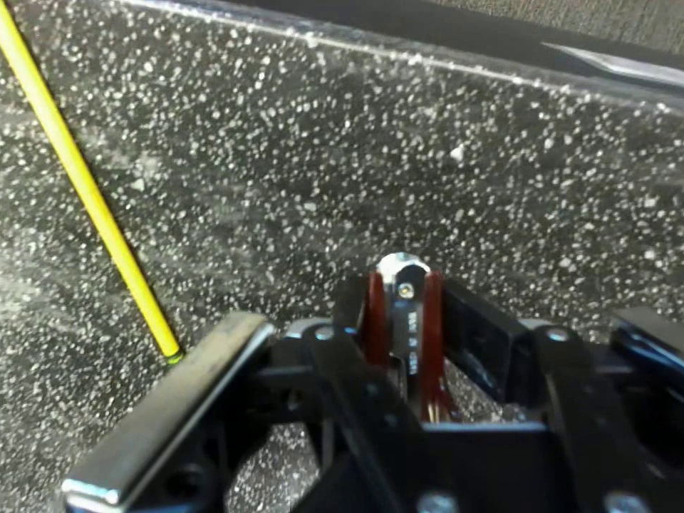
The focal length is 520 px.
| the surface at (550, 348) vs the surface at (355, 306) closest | the surface at (550, 348) |
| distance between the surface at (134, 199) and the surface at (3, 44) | 0.075 m |
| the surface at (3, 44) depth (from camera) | 0.195 m |
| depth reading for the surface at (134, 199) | 0.223 m |
